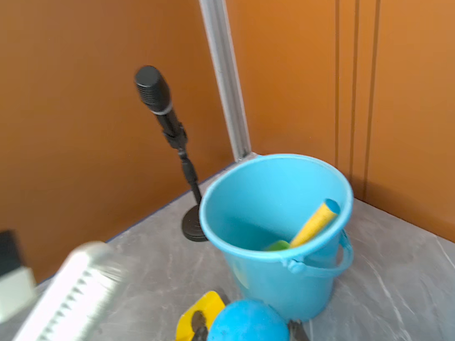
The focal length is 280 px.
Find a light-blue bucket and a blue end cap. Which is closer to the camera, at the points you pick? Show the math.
Light-blue bucket: pixel (261, 201), depth ≈ 49.1 cm
Blue end cap: pixel (247, 338), depth ≈ 7.8 cm
Comparison: 7.8 < 49.1
Answer: blue end cap
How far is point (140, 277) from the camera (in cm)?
55.2
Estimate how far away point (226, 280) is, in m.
0.510
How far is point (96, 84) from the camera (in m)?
0.591
